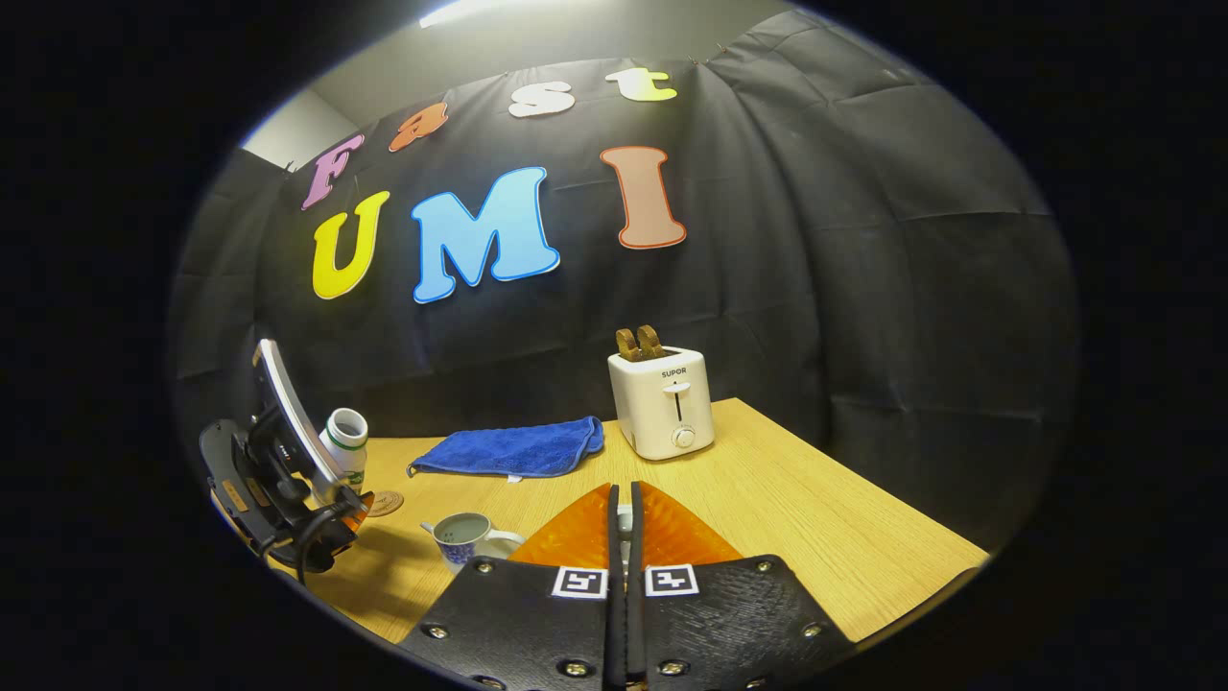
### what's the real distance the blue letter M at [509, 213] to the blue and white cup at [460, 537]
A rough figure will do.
about 69cm

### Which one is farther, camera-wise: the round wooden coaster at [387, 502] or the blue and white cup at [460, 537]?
the round wooden coaster

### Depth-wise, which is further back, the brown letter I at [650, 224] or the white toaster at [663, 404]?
the brown letter I

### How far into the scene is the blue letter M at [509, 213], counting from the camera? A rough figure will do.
about 60cm

